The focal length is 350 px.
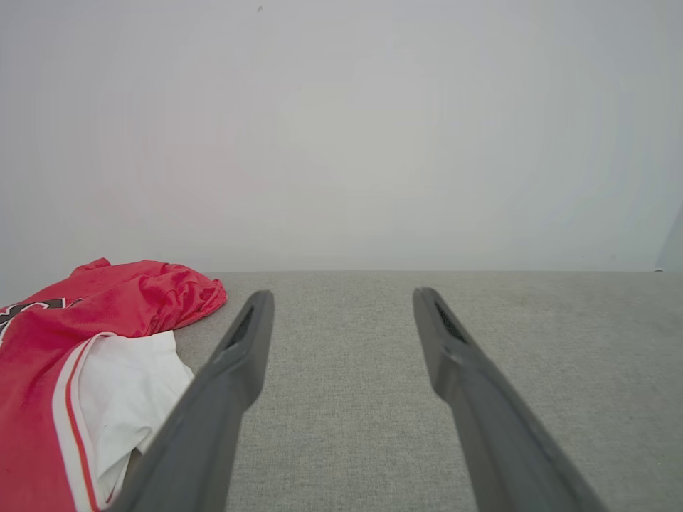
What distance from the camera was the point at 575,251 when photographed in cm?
67.6

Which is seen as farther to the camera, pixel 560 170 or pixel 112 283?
pixel 560 170

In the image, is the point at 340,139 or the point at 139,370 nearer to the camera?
the point at 139,370

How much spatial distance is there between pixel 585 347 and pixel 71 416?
40.7 centimetres

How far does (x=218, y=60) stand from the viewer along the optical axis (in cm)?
48.0

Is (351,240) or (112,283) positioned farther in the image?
(351,240)

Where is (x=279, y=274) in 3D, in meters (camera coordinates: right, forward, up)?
(-0.080, 0.459, -0.024)

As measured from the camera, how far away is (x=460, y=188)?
0.60 meters

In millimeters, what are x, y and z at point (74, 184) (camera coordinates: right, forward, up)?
(-423, 543, 113)

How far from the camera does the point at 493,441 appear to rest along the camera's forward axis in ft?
0.20

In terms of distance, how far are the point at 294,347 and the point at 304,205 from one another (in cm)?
30.8

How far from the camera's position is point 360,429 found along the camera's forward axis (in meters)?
0.25

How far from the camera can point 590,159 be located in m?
0.59

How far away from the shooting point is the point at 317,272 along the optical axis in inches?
17.97

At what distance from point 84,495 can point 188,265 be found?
45.8cm

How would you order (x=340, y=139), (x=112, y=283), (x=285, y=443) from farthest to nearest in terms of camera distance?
(x=340, y=139) > (x=112, y=283) > (x=285, y=443)

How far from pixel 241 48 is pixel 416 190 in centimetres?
34.2

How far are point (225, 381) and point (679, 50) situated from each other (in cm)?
81.3

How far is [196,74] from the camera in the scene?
486 mm

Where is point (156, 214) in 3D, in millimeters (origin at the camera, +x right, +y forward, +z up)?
(-305, 574, 69)

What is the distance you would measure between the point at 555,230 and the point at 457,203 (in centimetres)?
21.0

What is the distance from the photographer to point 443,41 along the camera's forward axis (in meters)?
0.49

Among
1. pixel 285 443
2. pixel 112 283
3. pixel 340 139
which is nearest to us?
pixel 285 443
